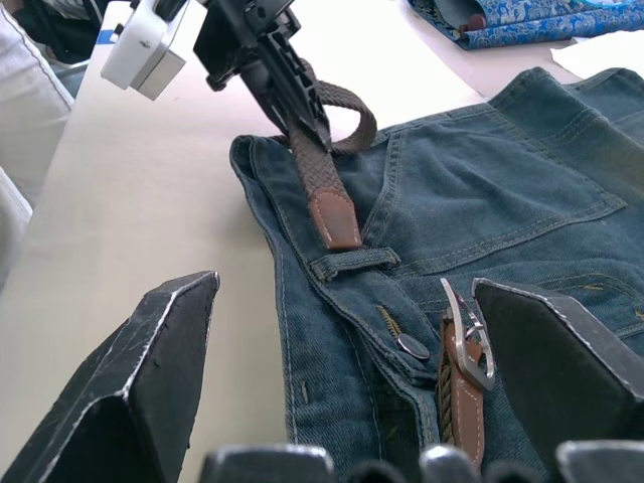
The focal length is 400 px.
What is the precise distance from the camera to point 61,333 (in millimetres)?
185

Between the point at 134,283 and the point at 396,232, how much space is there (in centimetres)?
14.9

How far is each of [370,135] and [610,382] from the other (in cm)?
24.2

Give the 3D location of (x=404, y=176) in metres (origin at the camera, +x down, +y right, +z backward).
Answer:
(-0.046, 0.058, -0.284)

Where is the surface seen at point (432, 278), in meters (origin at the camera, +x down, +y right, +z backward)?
(0.020, 0.060, -0.215)

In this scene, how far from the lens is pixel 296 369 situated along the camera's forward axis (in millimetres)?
160

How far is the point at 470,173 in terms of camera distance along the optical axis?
0.29m

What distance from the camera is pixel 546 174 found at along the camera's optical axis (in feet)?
0.95

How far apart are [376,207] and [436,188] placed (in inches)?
2.25

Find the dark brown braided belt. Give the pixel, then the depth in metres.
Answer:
[319,171], 0.221 metres

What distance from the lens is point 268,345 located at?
7.24 inches

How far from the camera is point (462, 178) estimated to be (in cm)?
29.0

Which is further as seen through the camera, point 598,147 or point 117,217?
point 598,147

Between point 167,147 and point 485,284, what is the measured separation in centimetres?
26.7

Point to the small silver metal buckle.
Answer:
[466, 335]

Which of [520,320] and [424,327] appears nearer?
[520,320]

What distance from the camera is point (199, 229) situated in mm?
238

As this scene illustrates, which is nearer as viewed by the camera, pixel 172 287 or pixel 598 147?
pixel 172 287

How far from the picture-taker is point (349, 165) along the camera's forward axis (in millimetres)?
283
